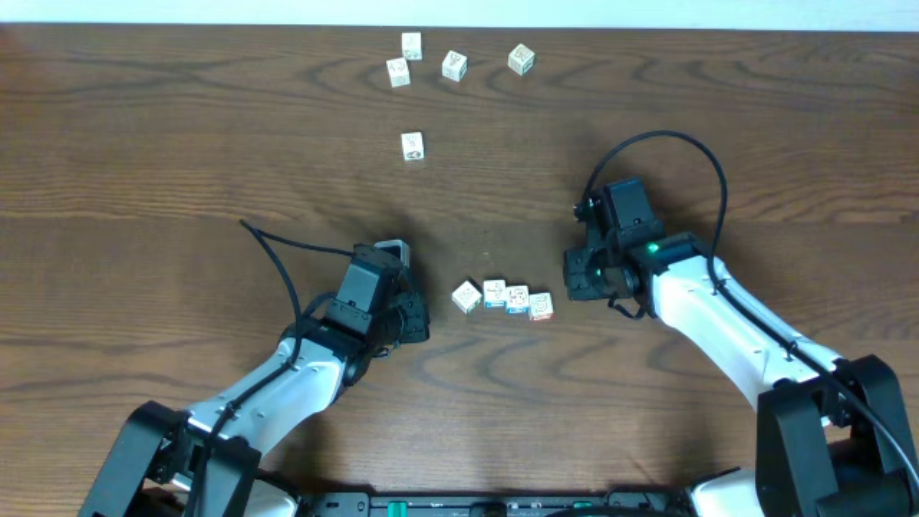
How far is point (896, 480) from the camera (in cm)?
44.9
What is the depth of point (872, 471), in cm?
45.3
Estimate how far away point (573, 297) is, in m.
0.799
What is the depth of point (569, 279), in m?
0.799
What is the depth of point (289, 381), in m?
0.561
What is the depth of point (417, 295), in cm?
79.8
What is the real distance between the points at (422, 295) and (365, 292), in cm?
12.5
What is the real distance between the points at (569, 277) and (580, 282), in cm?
1.6
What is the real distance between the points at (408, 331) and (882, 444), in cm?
50.7
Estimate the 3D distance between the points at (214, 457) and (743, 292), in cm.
43.4
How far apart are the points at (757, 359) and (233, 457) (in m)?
0.382
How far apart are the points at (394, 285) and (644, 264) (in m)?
0.263
